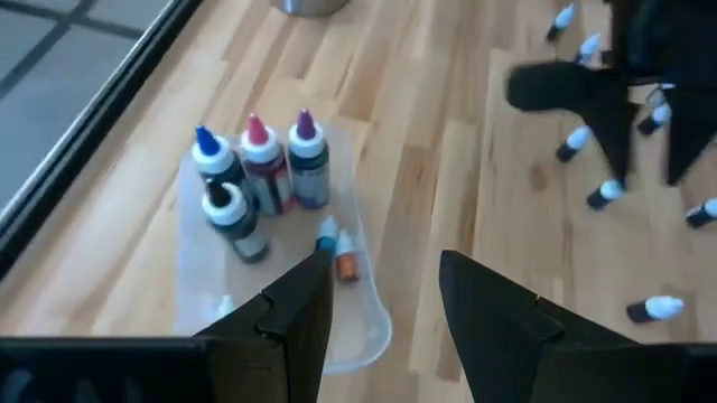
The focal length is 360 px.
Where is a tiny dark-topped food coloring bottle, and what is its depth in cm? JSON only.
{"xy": [230, 214], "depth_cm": 26.0}
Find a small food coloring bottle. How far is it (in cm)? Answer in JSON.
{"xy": [264, 161], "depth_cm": 29.1}
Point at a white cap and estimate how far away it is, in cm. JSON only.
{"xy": [663, 307], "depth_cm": 30.5}
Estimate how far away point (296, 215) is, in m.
0.365
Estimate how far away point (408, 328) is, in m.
0.321
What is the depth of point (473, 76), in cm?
47.7
